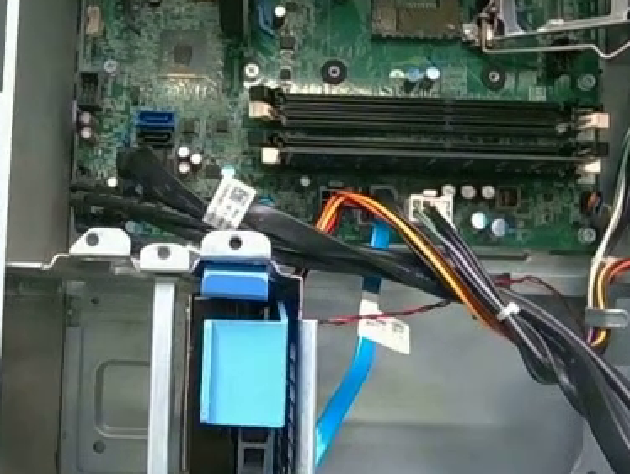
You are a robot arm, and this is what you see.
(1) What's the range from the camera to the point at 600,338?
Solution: 29.6 cm, roughly.
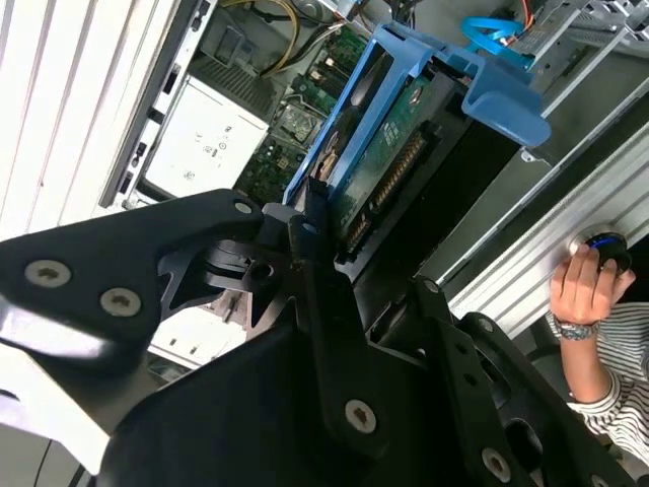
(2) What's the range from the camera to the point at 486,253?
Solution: 40.3 cm, roughly.
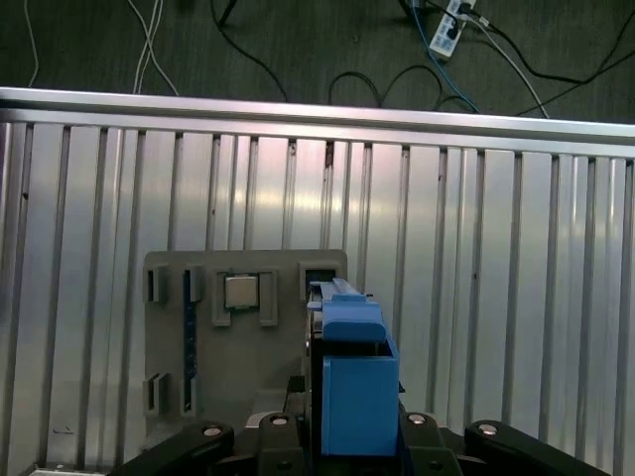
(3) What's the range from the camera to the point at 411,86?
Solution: 126.6 cm, roughly.
